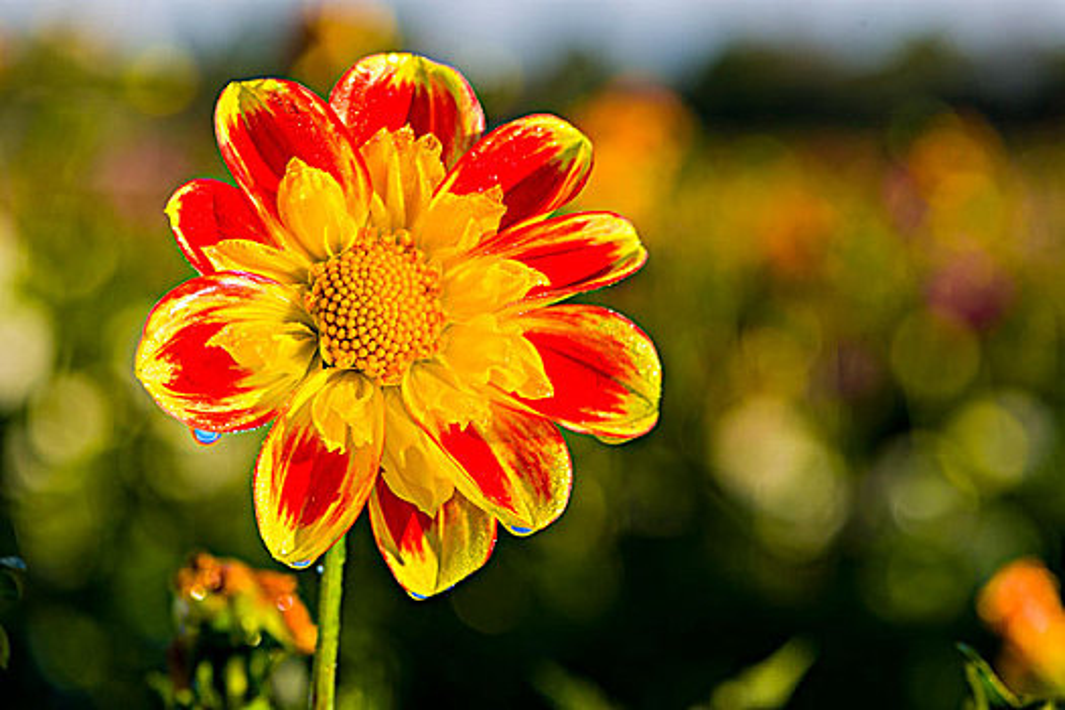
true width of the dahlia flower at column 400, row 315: 3in
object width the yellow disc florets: 1in
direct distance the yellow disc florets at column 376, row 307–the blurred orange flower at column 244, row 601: 2in
